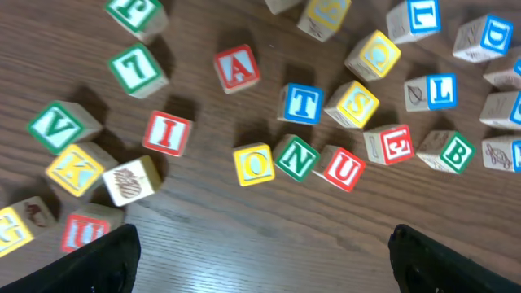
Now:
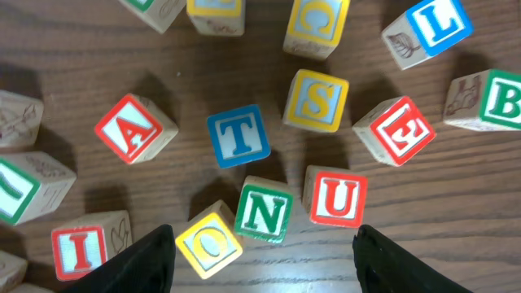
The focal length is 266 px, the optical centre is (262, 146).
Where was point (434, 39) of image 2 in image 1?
[435, 99]
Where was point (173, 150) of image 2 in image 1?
[245, 95]
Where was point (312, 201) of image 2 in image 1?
[327, 164]
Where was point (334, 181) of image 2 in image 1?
[347, 157]
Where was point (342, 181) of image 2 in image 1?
[351, 159]
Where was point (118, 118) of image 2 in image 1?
[234, 56]
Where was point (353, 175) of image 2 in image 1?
[358, 159]
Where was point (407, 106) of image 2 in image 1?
[405, 131]
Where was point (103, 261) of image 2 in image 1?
[180, 146]
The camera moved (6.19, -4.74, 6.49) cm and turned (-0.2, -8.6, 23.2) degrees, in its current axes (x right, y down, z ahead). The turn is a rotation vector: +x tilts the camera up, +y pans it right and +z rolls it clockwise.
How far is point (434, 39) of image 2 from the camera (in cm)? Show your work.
Match in image 1: (435, 99)
Lens distortion: small
Corrected for the turn = (435, 99) rotated by (0.2, 8.6, -23.2) degrees = (459, 13)
Shift in y = 13 - 39 = -26 px
Pixels from centre = 13 - 146 = -133 px
Depth = (focal length * move down - pixels from centre * move ahead) / shift = (266 * (-4.74) - (-133) * 6.49) / (-26) = (-1260.84 - (-863.17)) / (-26) = -397.67 / (-26) = 15.3 cm
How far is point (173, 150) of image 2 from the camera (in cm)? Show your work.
Match in image 1: (245, 95)
Lens distortion: small
Corrected for the turn = (245, 95) rotated by (0.2, 8.6, -23.2) degrees = (265, 97)
Shift in x = 265 - 173 = 92 px
Pixels from centre = 265 - 262 = 3 px
Depth = (focal length * move right - pixels from centre * move ahead) / shift = (266 * 6.19 - 3 * 6.49) / 92 = (1646.54 - 19.47) / 92 = 1627.07 / 92 = 17.7 cm
